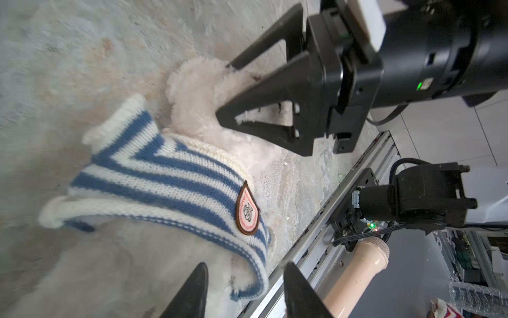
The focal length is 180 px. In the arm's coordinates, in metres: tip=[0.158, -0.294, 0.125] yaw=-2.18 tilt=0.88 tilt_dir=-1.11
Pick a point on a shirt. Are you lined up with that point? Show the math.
Shirt: at (164, 187)
Going straight down, the gripper lands at: (187, 248)
Gap right in the picture ~ -0.040 m
Gap up in the picture ~ 0.044 m
Picture right, in the arm's axes = (cos(yaw), sin(yaw)) = (cos(-2.18), sin(-2.18)) = (-0.572, -0.820)
Picture up, in the arm's axes = (-sin(yaw), cos(yaw)) = (0.820, -0.572)
Move = gap right * picture right + gap up * picture up = -0.040 * (-0.572, -0.820) + 0.044 * (0.820, -0.572) = (0.059, 0.008) m
New position = tip + move = (0.158, -0.294) + (0.059, 0.008) = (0.217, -0.286) m
Distance to move = sqrt(0.059**2 + 0.008**2) = 0.060 m
Lined up (within 0.02 m)? 0.060 >= 0.02, so no
